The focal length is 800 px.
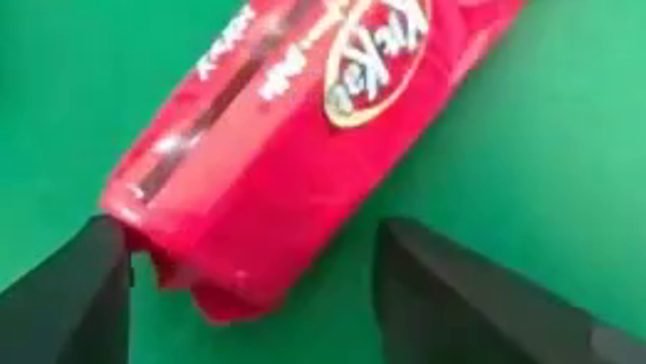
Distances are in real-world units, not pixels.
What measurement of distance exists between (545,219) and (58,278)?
0.214 ft

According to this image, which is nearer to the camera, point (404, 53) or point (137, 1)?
point (404, 53)

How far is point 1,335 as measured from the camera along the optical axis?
0.067m

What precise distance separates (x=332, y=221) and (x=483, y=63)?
0.031 meters

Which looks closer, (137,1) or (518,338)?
(518,338)

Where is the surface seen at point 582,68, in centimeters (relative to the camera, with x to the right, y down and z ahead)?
(3.4, -1.5, 11.3)

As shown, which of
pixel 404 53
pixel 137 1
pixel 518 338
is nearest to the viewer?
pixel 518 338

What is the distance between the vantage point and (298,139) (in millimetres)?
99

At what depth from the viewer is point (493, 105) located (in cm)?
11.4

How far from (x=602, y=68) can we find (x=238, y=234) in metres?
0.053

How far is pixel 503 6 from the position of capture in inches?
4.14

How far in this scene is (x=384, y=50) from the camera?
9.9cm

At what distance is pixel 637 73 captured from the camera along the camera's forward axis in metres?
0.113

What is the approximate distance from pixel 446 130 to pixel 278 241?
0.029 meters

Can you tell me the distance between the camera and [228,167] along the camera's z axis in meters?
0.099

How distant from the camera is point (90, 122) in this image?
0.397 ft

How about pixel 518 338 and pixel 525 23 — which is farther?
pixel 525 23

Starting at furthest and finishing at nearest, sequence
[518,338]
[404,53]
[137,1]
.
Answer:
[137,1] → [404,53] → [518,338]

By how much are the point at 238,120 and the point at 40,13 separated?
0.046m

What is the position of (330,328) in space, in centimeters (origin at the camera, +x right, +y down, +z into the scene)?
(0.1, 2.0, 11.6)

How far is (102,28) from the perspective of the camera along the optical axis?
122 mm

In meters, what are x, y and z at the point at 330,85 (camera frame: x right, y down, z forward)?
(0.001, -0.012, 0.098)

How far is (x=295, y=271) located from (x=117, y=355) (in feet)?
0.088
